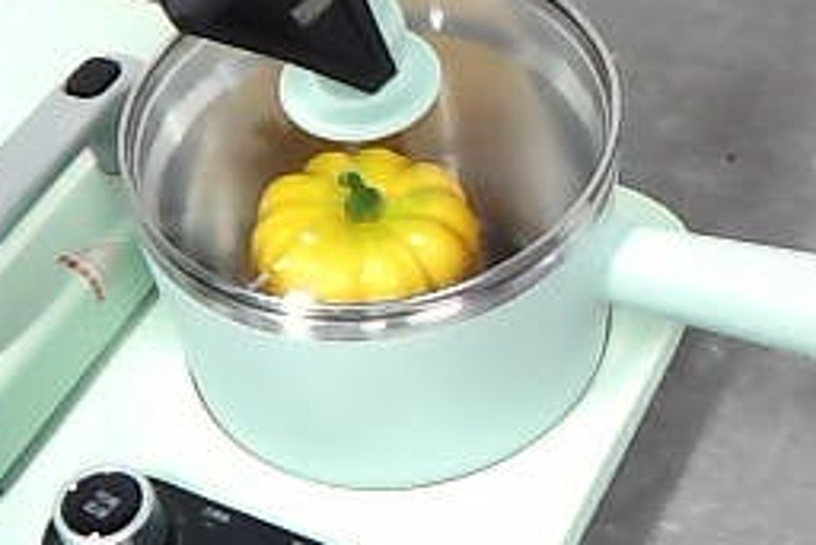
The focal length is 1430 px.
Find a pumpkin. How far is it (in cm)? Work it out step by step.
Pixel: (364, 231)
Opposite edges: (253, 224), (479, 224)
Size in the image = 479 - 253 = 226 px
True size ≈ 7.8 cm
Depth = focal length * true size / size in the image = 1430 * 7.8 / 226 = 49.4 cm
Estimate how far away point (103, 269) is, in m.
0.509
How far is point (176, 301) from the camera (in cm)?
44.5
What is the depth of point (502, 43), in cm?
46.8
